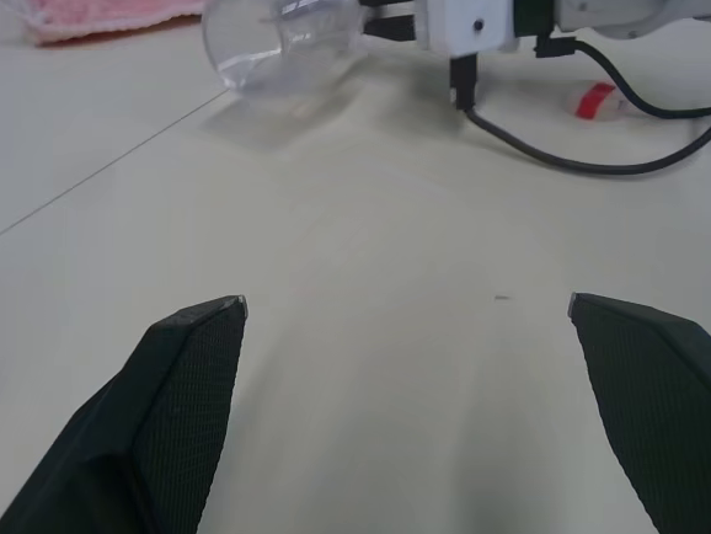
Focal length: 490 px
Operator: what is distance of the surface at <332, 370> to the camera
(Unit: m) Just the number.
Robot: 0.164
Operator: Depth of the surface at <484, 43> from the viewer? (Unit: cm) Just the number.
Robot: 25.4
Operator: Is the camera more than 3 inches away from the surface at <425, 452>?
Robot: yes
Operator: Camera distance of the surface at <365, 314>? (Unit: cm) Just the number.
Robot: 18.2
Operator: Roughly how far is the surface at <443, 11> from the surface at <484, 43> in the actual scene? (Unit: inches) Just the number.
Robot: 1.2
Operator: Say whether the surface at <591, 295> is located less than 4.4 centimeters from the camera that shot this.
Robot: no
